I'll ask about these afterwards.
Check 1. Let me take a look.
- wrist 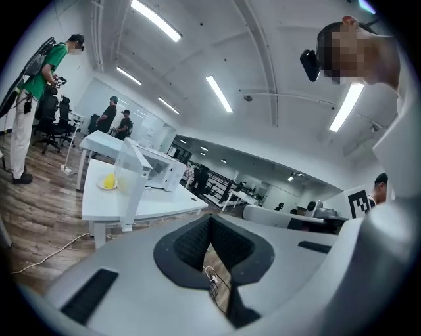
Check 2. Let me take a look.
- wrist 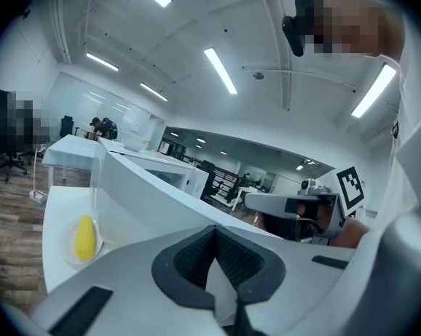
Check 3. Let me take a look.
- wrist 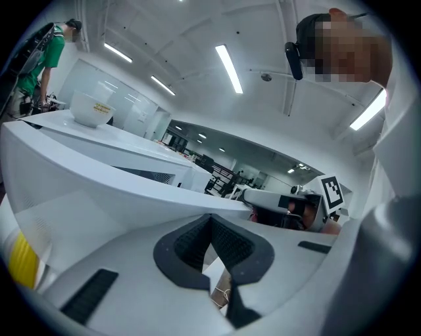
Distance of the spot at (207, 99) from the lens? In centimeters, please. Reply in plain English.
The spot at (207, 99) sits 390 cm from the camera.
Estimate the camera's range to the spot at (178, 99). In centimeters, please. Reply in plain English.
The depth at the spot at (178, 99) is 492 cm.
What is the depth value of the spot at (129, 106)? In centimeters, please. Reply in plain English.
Seen from the camera, the spot at (129, 106) lies at a depth of 325 cm.
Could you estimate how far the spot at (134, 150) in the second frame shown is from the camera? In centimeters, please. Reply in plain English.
The distance from the camera to the spot at (134, 150) in the second frame shown is 32 cm.
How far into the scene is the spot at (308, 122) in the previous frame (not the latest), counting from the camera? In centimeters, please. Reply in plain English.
Looking through the camera, the spot at (308, 122) in the previous frame (not the latest) is about 236 cm away.
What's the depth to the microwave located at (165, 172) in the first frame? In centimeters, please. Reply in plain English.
The image puts the microwave located at (165, 172) in the first frame at a depth of 72 cm.
